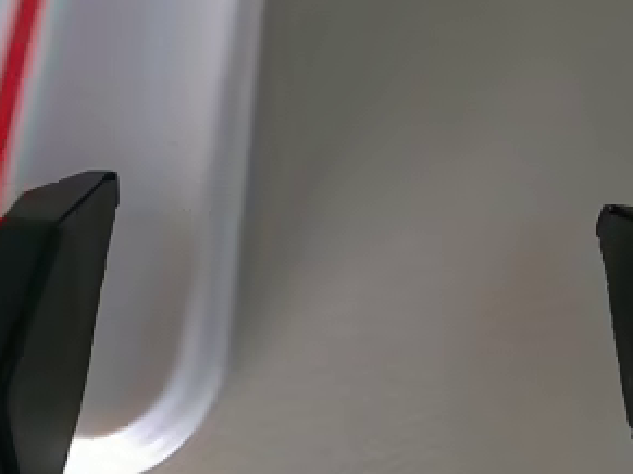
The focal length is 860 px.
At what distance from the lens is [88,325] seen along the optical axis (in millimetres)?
109

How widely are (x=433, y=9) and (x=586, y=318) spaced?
2.38 inches

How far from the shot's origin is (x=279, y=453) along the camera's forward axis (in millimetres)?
123

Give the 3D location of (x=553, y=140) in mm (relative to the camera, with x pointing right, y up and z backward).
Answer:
(39, 16, -141)

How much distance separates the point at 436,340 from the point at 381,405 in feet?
0.042

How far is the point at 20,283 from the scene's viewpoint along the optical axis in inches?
3.51

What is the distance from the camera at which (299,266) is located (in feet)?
0.440

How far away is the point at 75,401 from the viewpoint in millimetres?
102

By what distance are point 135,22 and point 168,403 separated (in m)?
0.068

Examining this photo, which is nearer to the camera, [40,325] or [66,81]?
[40,325]

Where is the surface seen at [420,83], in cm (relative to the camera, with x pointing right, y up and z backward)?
(1.8, 2.6, -14.6)

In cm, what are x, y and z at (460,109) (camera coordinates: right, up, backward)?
(2.4, 2.1, -14.4)

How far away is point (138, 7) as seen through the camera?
15.2 cm

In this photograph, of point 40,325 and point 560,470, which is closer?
point 40,325

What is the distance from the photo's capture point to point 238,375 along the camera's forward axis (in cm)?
12.8

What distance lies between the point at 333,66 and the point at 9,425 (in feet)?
0.296

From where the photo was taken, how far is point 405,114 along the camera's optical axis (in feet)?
0.471

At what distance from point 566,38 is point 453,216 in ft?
0.133

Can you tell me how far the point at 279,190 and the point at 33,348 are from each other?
62 millimetres

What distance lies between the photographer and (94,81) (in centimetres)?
14.7

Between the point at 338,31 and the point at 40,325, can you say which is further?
the point at 338,31
